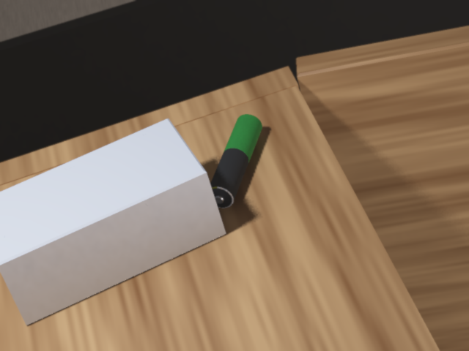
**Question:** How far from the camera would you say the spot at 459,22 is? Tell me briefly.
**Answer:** From where the picture was taken, the spot at 459,22 is about 151 centimetres away.

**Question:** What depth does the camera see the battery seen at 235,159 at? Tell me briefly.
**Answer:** The camera is separated from the battery seen at 235,159 by 46 centimetres.

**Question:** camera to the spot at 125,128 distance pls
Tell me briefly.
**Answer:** From the viewpoint of this photo, the spot at 125,128 is 51 centimetres away.

